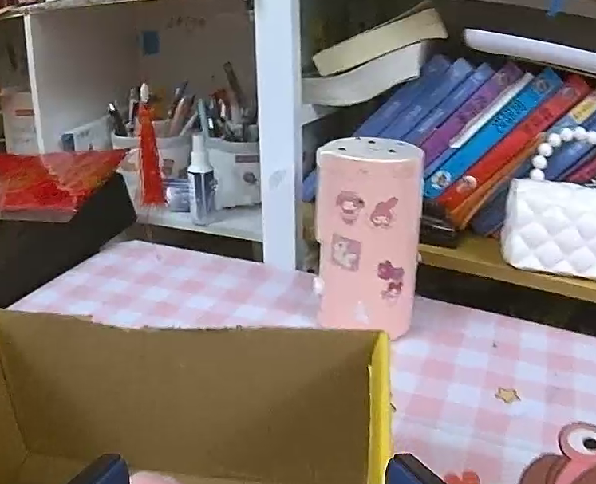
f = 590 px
- Using depth, how far is pixel <217, 120> from pixel <570, 41> in m? A rough figure will do. Answer in JSON.
- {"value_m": 0.49}
- Would pixel <570, 41> be farther from the viewpoint than pixel <164, 360>? Answer in JSON.
- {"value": true}
- If you stretched a string from pixel <21, 159> straight to pixel <572, 482>, how long would it be in m? A rough figure will do. Answer in JSON.
- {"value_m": 0.77}
- For this image, is the camera closer to pixel <368, 226> or not, when compared with pixel <572, 482>? Answer in JSON.
- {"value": false}
- Which object has the greater depth, pixel <30, 416> or pixel <217, 120>? Answer in JSON.
- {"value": "pixel <217, 120>"}
